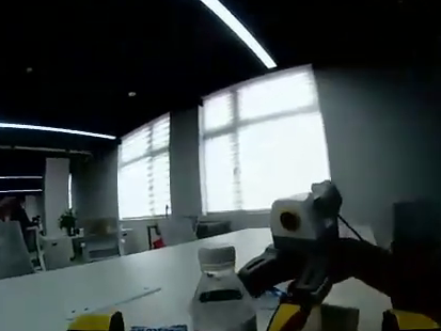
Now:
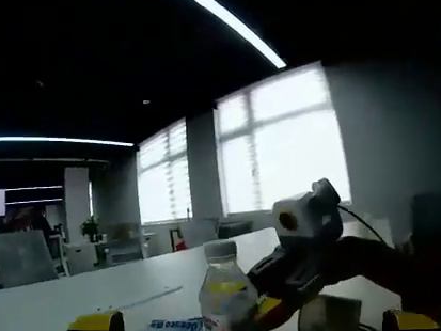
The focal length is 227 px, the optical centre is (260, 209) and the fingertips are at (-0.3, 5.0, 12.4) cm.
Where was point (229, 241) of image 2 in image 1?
[222, 245]
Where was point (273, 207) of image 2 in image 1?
[270, 206]
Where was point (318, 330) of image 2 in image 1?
out of view
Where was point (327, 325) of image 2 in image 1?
out of view
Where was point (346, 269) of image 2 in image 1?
[341, 273]
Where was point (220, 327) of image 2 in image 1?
out of view
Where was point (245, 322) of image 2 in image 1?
out of view
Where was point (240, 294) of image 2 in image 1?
[237, 303]
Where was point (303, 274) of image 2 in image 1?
[312, 278]
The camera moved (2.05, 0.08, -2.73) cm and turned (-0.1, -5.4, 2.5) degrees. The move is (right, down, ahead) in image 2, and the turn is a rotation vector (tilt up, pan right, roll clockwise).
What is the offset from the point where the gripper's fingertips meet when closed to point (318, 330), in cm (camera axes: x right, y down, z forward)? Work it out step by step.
In image 1: out of view, so can't triangulate
Depth by eye ≈ 26.6 cm
Right of the camera ≈ 7.9 cm
Down from the camera ≈ 16.3 cm
From the fingertips = (right, down, depth) - fingertips = (7.9, 16.3, 26.6) - (-0.3, 5.0, 12.4) = (8.2, 11.3, 14.2) cm
Would closing now pinch that exact spot? no
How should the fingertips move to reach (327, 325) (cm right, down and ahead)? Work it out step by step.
In image 1: out of view, so can't triangulate
Depth by eye ≈ 26.3 cm
Right of the camera ≈ 8.9 cm
Down from the camera ≈ 15.3 cm
From the fingertips = (right, down, depth) - fingertips = (8.9, 15.3, 26.3) - (-0.3, 5.0, 12.4) = (9.2, 10.3, 13.9) cm
Would closing now pinch that exact spot? no
